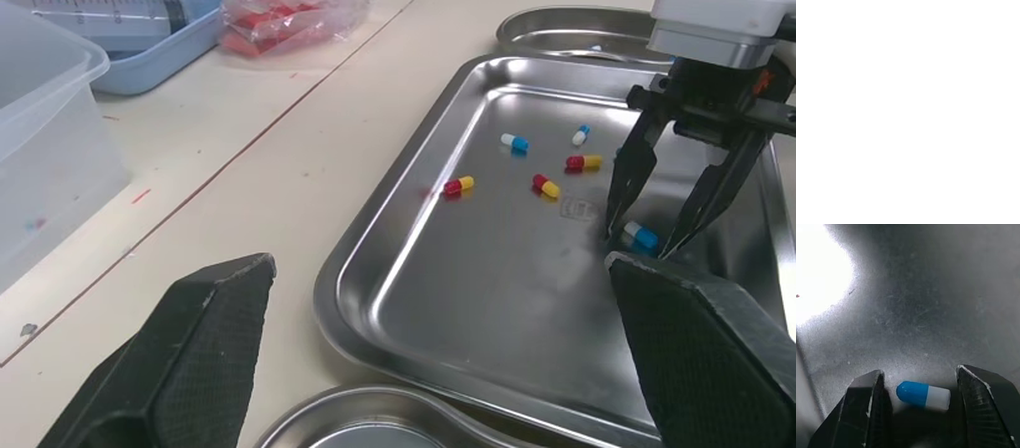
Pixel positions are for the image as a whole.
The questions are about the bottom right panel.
Question: Estimate depth: the point at (985, 294). Measure in inches. Tell me briefly.
Answer: The camera is 4.6 inches from the point at (985, 294).

Question: camera to the blue-white capsule at (923, 393) distance pls
Measure in inches. Tell me briefly.
Answer: Around 4.0 inches.

Question: Depth estimate for the point at (948, 269), please. Measure in inches. Tell me briefly.
Answer: The depth is 4.8 inches.

Question: Checking: how far is the point at (961, 261) from the blue-white capsule at (923, 393), in inches? Tell me briefly.
Answer: Close to 2.4 inches.

Question: Distance of the point at (961, 261) from the lens, in inches? Tell me briefly.
Answer: 4.9 inches from the camera.

Question: Distance of the point at (998, 304) from the lens, in inches? Tell me briefly.
Answer: 4.6 inches, roughly.

Question: How far is it from the point at (985, 294) over to the point at (998, 304), in inches? Tell me briefly.
Answer: Close to 0.3 inches.

